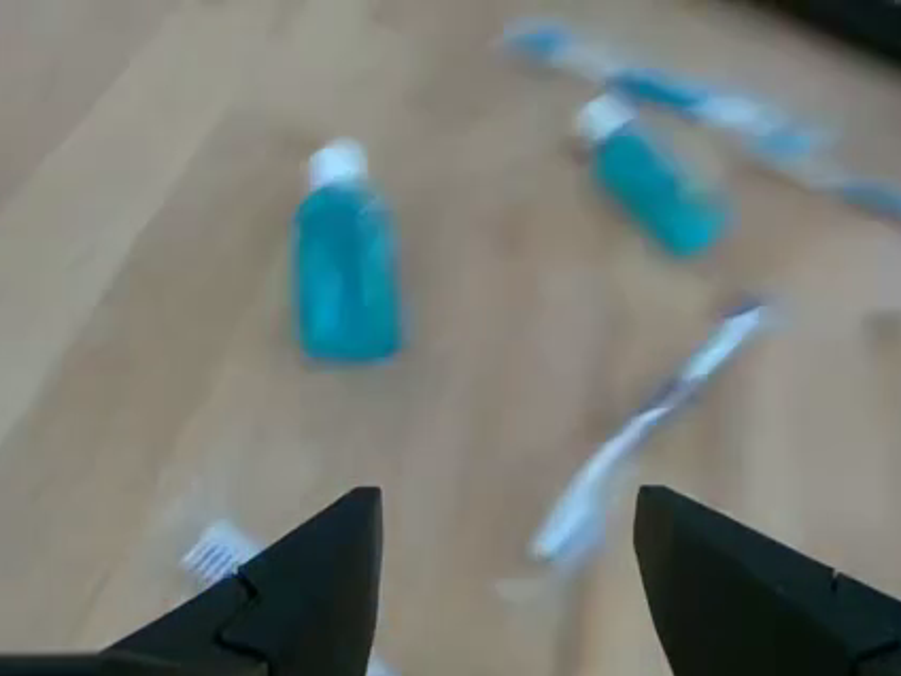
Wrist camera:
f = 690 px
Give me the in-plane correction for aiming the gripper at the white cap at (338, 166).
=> 5.1 centimeters left; 4.5 centimeters up
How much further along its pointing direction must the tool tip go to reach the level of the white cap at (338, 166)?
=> approximately 18.8 centimeters
